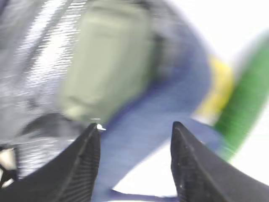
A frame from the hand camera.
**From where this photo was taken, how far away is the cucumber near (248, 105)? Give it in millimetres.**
217 mm

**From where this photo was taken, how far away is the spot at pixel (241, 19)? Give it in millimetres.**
224 mm

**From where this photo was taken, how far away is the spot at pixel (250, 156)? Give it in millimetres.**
218 mm

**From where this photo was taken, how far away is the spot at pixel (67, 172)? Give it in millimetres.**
71 mm

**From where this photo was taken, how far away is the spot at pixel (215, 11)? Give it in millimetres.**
236 mm

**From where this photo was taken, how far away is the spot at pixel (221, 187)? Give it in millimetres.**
61 mm

